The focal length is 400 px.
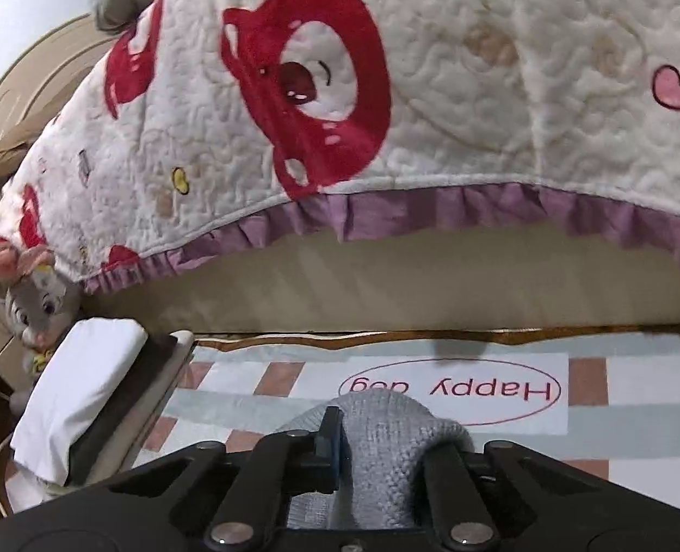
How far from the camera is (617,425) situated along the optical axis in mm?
313

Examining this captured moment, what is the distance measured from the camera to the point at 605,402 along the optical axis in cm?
34.1

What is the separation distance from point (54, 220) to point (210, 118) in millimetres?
635

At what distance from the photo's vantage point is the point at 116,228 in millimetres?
673

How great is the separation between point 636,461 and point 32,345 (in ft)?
3.752

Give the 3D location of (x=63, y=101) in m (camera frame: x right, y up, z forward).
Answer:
(-0.873, 0.585, 0.985)

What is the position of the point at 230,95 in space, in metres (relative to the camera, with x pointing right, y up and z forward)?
(-0.125, 0.211, 0.427)

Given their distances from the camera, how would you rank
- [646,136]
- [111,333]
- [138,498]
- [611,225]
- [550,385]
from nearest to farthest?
[138,498]
[646,136]
[611,225]
[550,385]
[111,333]

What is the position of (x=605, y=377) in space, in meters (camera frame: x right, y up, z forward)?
(0.290, -0.102, 0.363)

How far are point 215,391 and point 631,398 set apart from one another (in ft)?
1.954

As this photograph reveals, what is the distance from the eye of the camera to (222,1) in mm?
363

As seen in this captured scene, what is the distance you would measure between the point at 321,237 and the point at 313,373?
19.7 centimetres

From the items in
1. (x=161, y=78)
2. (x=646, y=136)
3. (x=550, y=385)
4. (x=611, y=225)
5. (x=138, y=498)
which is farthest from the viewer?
(x=161, y=78)

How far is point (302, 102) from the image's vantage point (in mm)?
377

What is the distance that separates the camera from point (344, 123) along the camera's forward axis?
0.376m

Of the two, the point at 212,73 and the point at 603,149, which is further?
the point at 212,73

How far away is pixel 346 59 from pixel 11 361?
114.1cm

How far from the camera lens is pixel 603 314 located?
0.401 meters

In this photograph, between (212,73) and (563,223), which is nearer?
(563,223)

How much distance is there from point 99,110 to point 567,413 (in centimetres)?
79.0

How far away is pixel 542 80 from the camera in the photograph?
11.09 inches

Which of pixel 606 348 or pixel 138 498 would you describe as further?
pixel 606 348

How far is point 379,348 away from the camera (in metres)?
0.556
